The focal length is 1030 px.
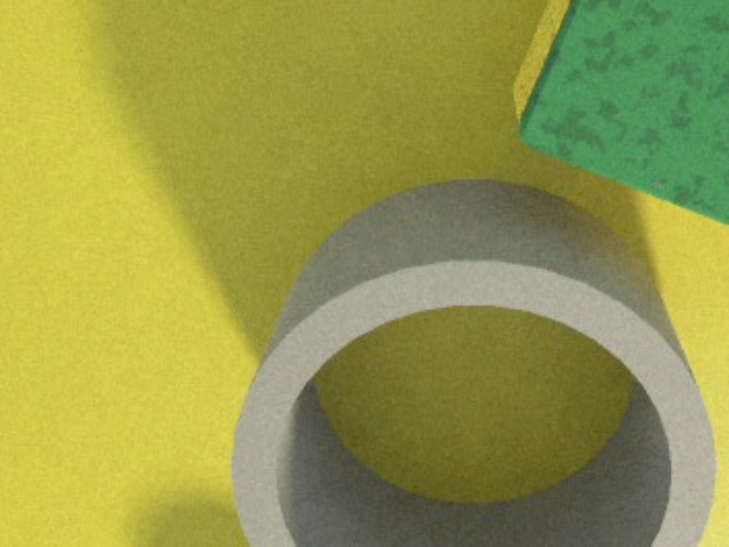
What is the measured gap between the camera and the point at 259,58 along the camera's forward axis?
0.219 m

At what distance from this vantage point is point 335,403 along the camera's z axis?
9.80 inches

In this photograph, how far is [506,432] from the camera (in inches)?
9.75

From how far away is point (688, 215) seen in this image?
0.222m

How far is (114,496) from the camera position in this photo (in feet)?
0.870

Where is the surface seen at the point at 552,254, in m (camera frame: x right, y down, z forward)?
(0.035, -0.003, 0.187)

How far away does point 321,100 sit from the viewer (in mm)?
221

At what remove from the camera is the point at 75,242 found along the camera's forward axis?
239 mm

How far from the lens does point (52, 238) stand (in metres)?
0.240

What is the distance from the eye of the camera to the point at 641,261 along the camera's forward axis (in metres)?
0.227
